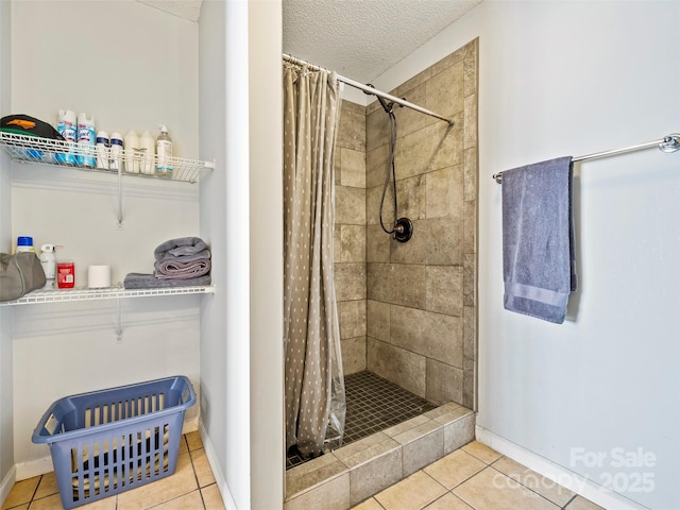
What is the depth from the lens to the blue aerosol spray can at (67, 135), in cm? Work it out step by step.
Edge pixels: (66, 110), (66, 164)
Actual size across the view ≈ 24.8 cm
Size in pixels = 164 − 110 = 54 px
Focal length ≈ 300 px
Distance = focal length × actual size ÷ size in pixels = 300 × 24.8 ÷ 54 = 137.8 cm
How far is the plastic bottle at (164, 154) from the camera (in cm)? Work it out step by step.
Edge pixels: (164, 125), (164, 176)
Actual size across the view ≈ 26.2 cm
Size in pixels = 176 − 125 = 51 px
Distance = focal length × actual size ÷ size in pixels = 300 × 26.2 ÷ 51 = 154.1 cm
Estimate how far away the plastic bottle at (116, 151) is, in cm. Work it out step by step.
Edge pixels: (116, 132), (116, 170)
Actual size across the view ≈ 18.4 cm
Size in pixels = 170 − 132 = 38 px
Distance = focal length × actual size ÷ size in pixels = 300 × 18.4 ÷ 38 = 145.3 cm
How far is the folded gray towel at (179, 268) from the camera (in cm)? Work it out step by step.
Edge pixels: (154, 270), (210, 269)
Actual size across the view ≈ 26.9 cm
Size in pixels = √((210 − 154)² + (270 − 269)²) = 56 px
Distance = focal length × actual size ÷ size in pixels = 300 × 26.9 ÷ 56 = 144.1 cm
